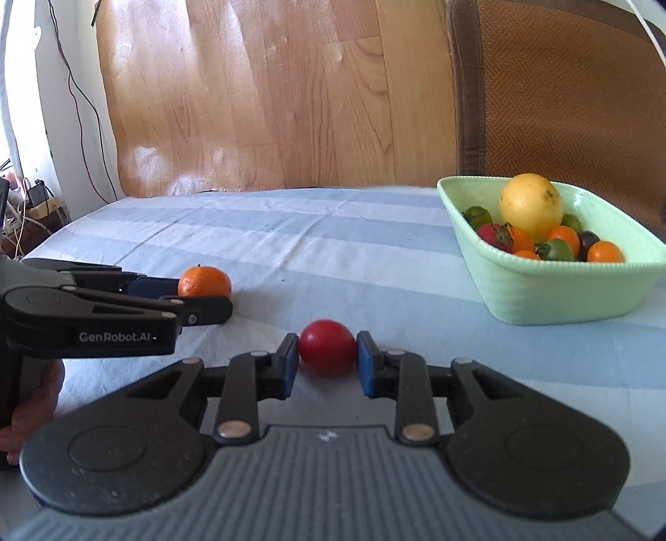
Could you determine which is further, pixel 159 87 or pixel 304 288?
pixel 159 87

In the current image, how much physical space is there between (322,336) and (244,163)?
0.456 meters

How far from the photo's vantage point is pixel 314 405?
0.141 metres

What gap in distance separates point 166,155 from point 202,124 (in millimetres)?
131

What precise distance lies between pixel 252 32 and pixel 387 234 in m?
0.389

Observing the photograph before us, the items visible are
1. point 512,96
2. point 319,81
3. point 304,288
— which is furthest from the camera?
point 319,81

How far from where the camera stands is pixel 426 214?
33.7 centimetres

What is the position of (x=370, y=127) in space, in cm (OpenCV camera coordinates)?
(6.4, -19.7, 40.7)

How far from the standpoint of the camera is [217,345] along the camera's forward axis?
0.604ft

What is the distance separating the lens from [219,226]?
1.185 ft

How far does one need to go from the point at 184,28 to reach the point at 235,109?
0.211 metres

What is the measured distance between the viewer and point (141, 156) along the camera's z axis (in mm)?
601

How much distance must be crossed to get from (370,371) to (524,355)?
108mm

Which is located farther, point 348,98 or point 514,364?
point 348,98

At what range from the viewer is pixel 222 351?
0.588 feet

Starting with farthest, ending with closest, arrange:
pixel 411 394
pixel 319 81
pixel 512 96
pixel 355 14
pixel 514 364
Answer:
pixel 319 81
pixel 355 14
pixel 512 96
pixel 514 364
pixel 411 394

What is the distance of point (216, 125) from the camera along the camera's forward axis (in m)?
0.495

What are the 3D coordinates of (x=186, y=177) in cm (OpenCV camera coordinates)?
(-28.1, -18.2, 56.6)

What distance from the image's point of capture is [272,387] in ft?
0.308

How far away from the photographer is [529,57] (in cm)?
24.8

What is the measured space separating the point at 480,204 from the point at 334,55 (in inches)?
11.35

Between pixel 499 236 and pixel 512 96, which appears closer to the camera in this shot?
pixel 499 236

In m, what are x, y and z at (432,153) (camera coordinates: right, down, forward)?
(0.147, -0.156, 0.391)
